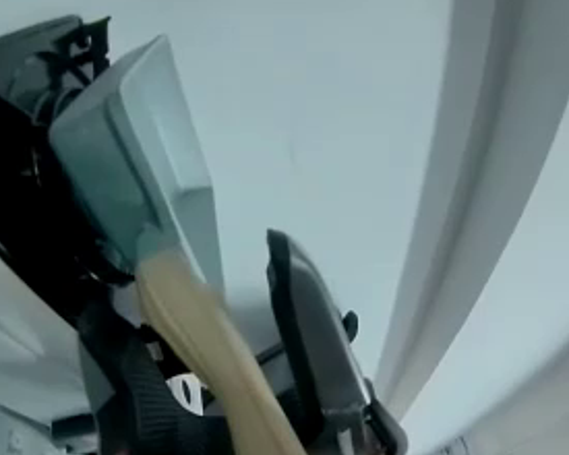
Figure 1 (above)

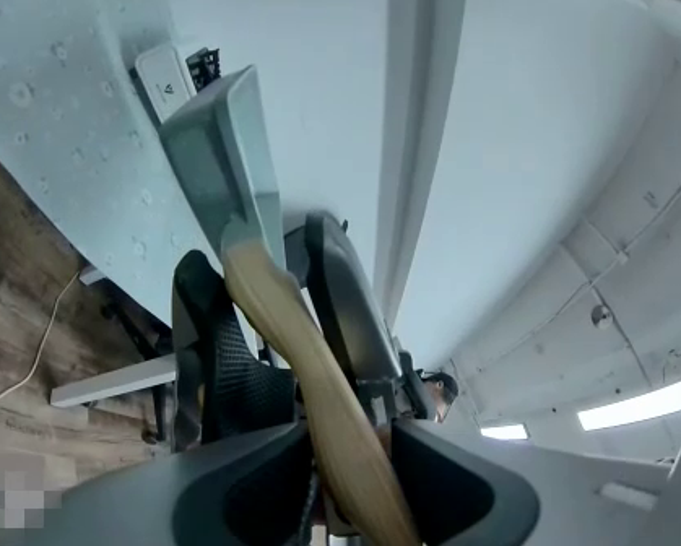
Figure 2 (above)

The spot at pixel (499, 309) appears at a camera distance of 236.3 cm.
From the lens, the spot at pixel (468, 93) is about 62.0 cm away.
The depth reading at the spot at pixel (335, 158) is 87.2 cm.
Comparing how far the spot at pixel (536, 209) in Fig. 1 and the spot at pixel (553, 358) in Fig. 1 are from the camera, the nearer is the spot at pixel (536, 209) in Fig. 1.
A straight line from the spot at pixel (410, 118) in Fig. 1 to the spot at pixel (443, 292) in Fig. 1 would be 55.3 cm long.
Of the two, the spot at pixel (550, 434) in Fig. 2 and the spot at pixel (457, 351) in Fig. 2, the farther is the spot at pixel (457, 351) in Fig. 2.
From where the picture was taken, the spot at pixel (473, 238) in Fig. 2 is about 122.9 cm away.
